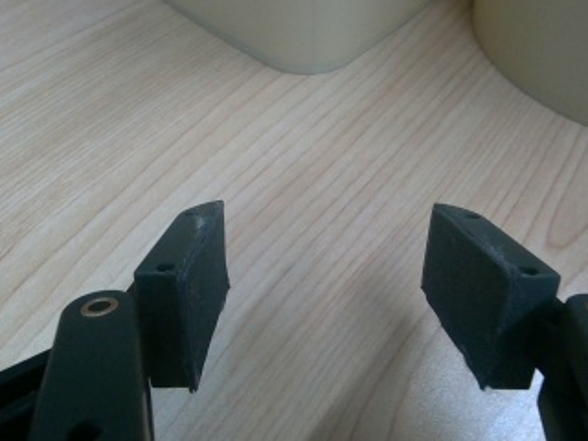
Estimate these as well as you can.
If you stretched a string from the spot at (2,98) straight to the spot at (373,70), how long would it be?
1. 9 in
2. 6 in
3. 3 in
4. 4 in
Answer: 2
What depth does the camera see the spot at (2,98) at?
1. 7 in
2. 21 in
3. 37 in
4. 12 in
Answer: 1
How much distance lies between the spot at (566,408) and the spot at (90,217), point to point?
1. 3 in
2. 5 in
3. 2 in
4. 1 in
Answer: 2
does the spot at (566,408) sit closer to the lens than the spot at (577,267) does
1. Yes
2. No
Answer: 1
